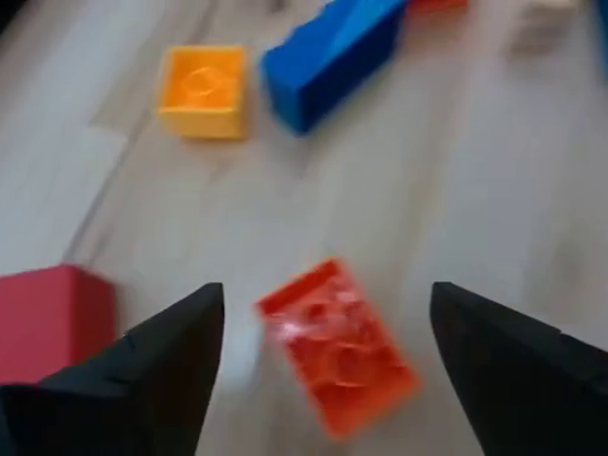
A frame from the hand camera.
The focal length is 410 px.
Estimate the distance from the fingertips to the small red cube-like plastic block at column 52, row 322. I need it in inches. Around 3.5 inches
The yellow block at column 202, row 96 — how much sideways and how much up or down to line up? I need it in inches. 1.8 inches to the left, 2.0 inches up
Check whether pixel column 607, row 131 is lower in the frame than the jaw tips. No
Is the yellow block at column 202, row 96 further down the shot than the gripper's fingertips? No
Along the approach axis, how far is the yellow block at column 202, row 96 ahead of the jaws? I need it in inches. Around 3.0 inches
